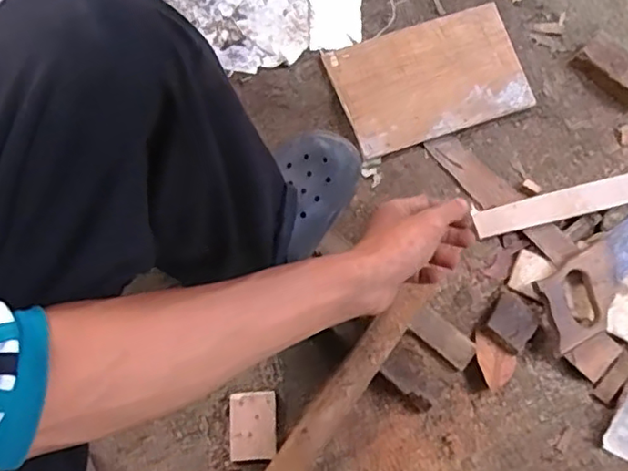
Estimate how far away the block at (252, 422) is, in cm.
76.1
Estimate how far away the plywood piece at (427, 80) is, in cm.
88.5
